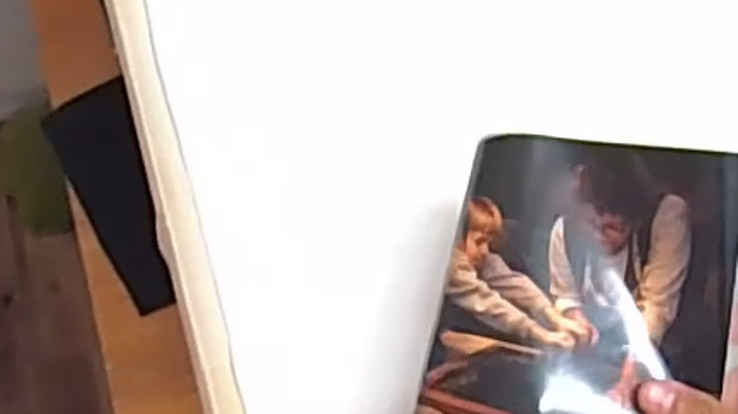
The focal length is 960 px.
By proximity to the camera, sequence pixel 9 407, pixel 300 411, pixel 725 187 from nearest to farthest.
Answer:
1. pixel 725 187
2. pixel 300 411
3. pixel 9 407

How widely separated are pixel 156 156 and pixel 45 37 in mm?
270

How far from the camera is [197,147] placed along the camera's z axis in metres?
0.59

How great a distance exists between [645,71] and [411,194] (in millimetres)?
159

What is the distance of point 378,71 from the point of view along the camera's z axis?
0.59 metres

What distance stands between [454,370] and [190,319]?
220 millimetres

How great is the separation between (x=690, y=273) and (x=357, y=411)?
0.24 m

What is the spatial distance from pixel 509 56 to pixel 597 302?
0.22 m

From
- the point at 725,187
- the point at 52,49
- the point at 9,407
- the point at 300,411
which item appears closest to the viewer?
the point at 725,187

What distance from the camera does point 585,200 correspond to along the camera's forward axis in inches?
16.32

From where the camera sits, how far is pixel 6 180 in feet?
5.41

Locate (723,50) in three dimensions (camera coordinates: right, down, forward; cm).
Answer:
(20.7, -9.2, 54.7)

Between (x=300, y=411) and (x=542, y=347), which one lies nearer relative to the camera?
(x=542, y=347)

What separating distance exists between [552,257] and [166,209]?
268 mm

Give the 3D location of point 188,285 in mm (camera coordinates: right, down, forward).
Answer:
(-103, 46, 583)

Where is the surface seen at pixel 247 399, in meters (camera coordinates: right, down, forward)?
(-0.068, 0.110, 0.560)

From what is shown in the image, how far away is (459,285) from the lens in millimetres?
426

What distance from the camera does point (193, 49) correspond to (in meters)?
0.59

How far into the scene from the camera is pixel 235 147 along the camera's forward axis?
59.1 cm

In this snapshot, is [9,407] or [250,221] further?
[9,407]

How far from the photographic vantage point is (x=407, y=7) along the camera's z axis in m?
0.59

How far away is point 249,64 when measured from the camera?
595mm

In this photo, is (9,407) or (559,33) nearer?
(559,33)
